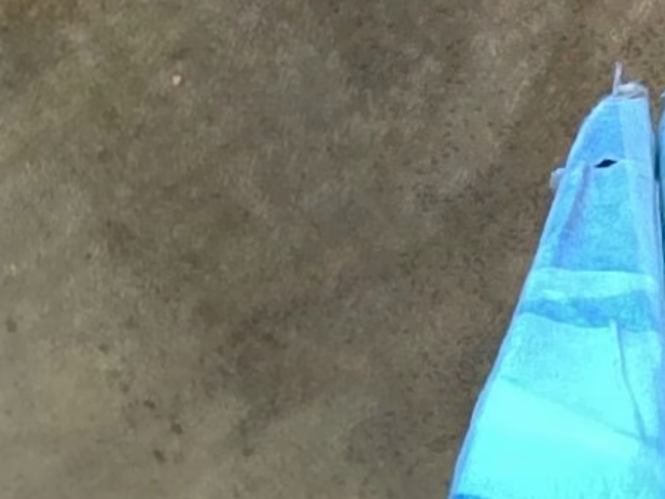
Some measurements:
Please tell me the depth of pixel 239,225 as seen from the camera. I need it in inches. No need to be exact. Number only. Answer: 22
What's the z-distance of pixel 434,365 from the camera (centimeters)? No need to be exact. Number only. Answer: 55
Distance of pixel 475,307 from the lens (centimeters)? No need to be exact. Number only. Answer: 54
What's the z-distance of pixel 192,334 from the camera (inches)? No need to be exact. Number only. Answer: 23
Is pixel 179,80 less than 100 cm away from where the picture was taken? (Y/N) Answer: Y
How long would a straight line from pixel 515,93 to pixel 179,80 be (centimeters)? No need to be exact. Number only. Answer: 18
